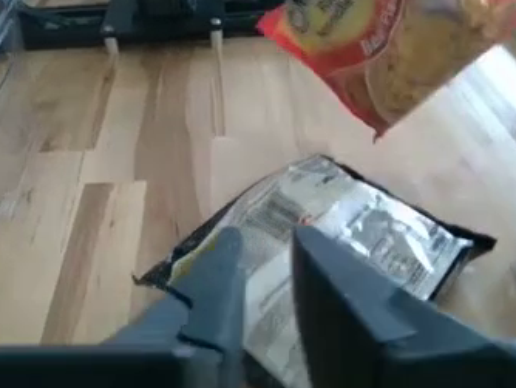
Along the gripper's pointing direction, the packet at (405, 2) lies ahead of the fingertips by 16.6 centimetres.
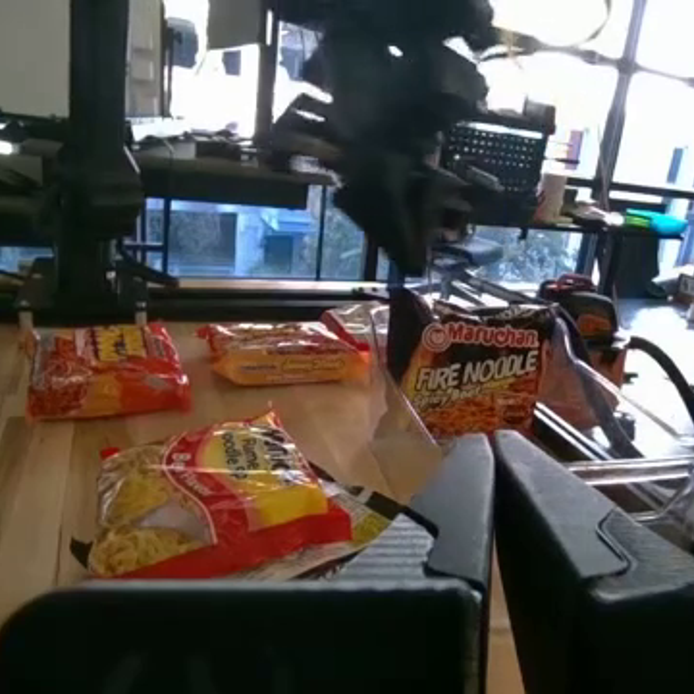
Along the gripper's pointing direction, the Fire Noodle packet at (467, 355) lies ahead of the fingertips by 36.1 centimetres.
